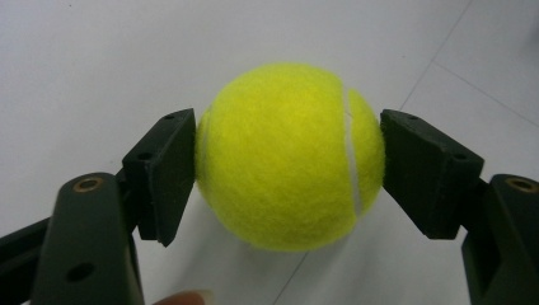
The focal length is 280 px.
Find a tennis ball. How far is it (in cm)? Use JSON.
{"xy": [290, 156], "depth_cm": 6.6}
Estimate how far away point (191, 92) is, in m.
0.146
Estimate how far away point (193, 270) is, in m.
0.120
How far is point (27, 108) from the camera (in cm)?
13.7
